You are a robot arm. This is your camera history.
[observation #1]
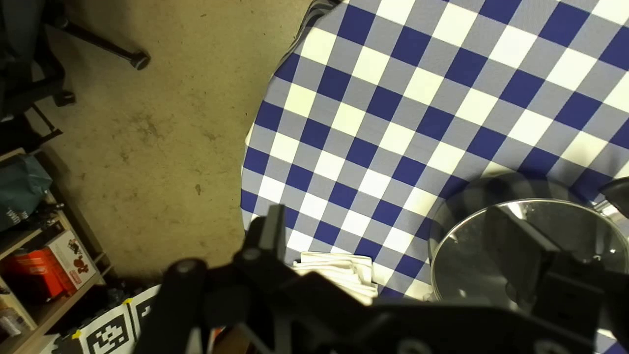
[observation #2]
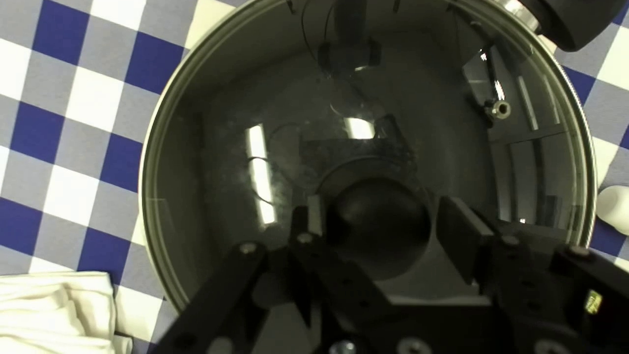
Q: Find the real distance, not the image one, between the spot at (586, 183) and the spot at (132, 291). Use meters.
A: It's about 0.355 meters.
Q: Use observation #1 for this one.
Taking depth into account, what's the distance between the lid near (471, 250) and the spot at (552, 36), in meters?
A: About 0.301 meters apart.
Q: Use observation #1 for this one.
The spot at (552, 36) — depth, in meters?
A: I'd estimate 0.464 meters.
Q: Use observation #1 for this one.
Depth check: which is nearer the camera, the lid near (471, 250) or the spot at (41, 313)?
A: That's the lid near (471, 250).
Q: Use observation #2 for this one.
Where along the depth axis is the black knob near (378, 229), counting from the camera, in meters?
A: The camera is 0.153 meters from the black knob near (378, 229).
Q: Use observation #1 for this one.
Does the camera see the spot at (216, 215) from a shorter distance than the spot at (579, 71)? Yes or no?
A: no
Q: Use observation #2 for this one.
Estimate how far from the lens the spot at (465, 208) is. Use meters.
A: 0.151 meters, roughly.
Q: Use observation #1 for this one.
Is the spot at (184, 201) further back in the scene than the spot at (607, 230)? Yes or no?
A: yes
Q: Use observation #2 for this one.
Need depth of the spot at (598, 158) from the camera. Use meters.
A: About 0.303 meters from the camera.
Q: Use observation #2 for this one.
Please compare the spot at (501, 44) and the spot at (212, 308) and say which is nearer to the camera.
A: The spot at (212, 308) is closer to the camera.
